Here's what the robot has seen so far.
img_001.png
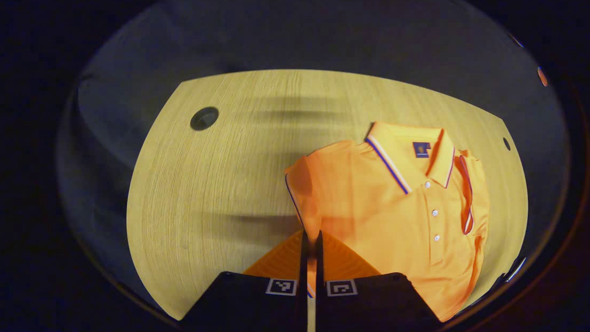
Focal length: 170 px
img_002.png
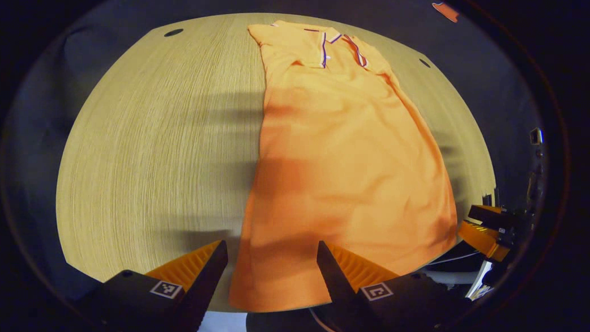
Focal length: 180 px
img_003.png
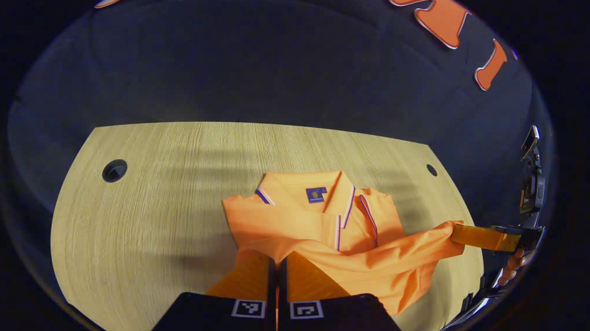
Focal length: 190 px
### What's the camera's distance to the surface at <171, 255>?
177 mm

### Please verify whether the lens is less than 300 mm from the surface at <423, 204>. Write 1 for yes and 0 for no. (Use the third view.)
0

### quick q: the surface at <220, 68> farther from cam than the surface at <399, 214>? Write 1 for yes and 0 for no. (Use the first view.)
1

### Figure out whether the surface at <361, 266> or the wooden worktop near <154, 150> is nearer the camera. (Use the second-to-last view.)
the surface at <361, 266>

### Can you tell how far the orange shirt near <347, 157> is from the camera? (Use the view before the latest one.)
207 mm

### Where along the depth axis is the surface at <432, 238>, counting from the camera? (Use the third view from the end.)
156 mm

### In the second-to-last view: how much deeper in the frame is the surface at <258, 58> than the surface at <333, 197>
71 mm

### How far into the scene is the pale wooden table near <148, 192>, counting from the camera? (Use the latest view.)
226 mm

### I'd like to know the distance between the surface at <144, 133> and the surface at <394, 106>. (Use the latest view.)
588 mm

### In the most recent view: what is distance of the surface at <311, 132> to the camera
438 mm

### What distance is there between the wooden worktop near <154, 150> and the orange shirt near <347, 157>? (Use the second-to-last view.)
233 mm

